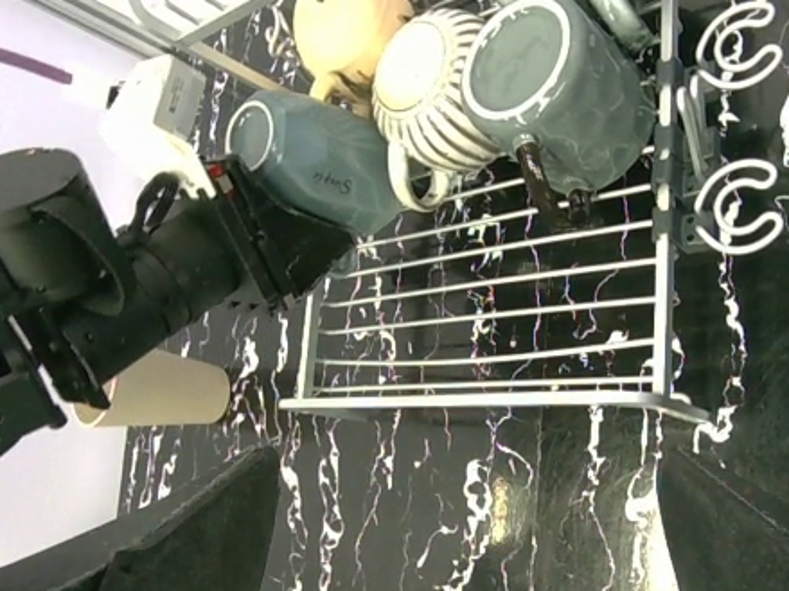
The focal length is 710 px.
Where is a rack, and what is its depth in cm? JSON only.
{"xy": [469, 308], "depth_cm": 55.0}
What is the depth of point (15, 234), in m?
0.308
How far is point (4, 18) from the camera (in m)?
0.807
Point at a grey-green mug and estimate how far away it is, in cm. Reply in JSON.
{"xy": [552, 92], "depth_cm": 36.9}
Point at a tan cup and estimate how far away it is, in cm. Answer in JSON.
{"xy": [166, 388], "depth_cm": 66.3}
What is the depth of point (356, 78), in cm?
50.4
